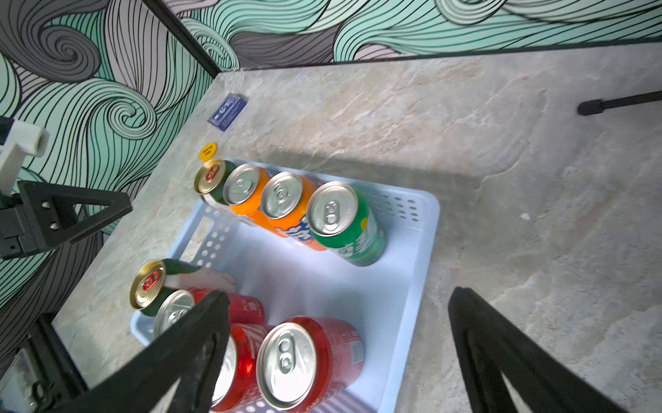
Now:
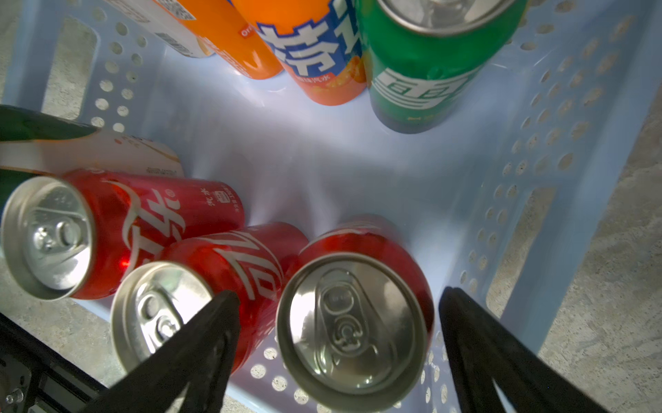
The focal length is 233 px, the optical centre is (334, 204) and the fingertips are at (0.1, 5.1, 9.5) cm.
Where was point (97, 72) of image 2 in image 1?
[207, 238]
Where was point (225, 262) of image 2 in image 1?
[246, 337]
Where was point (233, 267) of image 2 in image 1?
[249, 340]
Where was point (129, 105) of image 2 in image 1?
[217, 252]
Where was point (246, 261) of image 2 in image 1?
[255, 337]
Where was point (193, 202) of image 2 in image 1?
[237, 307]
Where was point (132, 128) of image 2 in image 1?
[214, 265]
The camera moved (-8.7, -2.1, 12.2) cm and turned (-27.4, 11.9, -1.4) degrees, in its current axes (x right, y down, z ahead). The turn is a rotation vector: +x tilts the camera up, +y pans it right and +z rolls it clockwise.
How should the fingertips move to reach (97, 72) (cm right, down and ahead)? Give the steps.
In image 1: (207, 238)
Lens distortion: small, but non-square pixels can throw off triangulation
Depth ≈ 19.2 cm
Right of the camera ≈ -19.7 cm
Down from the camera ≈ -10.2 cm
Offset = (right, down, depth) - fingertips = (-19.7, -10.2, 19.2) - (0.1, 5.1, 9.5) = (-19.8, -15.3, 9.7) cm
If I closed now, would that point be between the fingertips? no
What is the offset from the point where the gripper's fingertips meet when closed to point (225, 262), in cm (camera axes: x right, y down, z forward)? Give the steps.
In image 1: (246, 337)
Lens distortion: small, but non-square pixels can throw off triangulation
Depth ≈ 11.6 cm
Right of the camera ≈ -5.5 cm
Down from the camera ≈ 2.7 cm
Offset = (right, down, depth) - fingertips = (-5.5, 2.7, 11.6) - (0.1, 5.1, 9.5) = (-5.6, -2.4, 2.1) cm
If I closed now, would that point be between the fingertips? no
